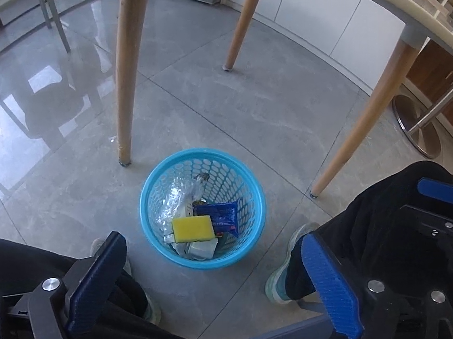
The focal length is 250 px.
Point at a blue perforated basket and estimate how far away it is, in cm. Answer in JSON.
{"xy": [231, 181], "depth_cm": 60.8}
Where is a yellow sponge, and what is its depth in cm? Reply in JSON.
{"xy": [188, 228], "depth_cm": 52.4}
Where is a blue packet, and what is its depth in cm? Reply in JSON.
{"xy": [222, 214], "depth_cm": 58.2}
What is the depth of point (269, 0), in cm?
113.7
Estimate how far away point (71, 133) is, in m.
0.801
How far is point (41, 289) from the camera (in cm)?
6.4
